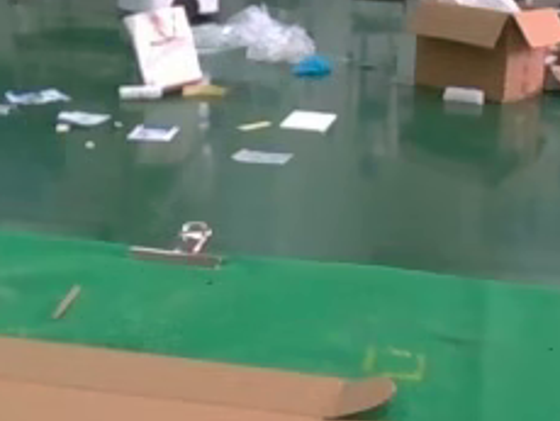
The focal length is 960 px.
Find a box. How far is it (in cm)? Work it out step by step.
Pixel: (490, 49)
Opposite edges: (417, 44), (543, 58)
Size in pixels = sqrt((543 - 417)^2 + (58 - 44)^2) = 127 px
True size: about 55.5 cm
Distance = focal length * true size / size in pixels = 960 * 55.5 / 127 = 419.5 cm
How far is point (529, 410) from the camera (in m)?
0.591
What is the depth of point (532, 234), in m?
2.952
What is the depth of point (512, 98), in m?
4.175
